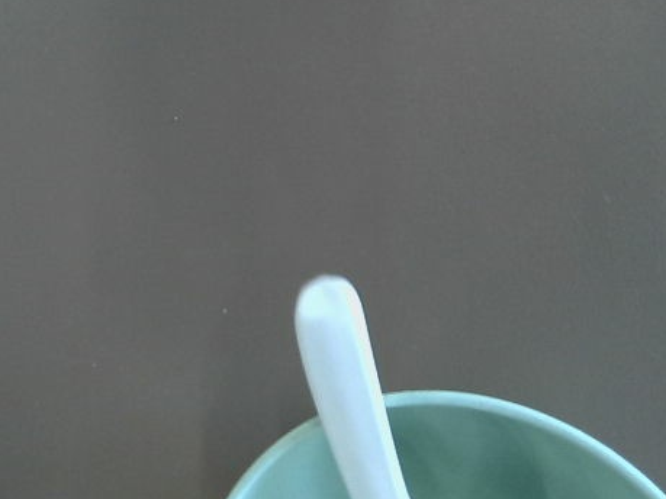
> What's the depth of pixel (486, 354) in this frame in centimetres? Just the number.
22.2
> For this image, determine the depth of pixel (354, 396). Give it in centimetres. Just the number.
21.6
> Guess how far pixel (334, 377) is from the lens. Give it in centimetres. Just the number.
22.6
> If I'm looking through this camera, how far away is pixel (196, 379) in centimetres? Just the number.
24.8
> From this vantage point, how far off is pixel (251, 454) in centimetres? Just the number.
24.2
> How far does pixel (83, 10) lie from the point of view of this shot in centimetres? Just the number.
26.7
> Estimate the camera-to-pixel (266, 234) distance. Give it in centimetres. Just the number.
24.3
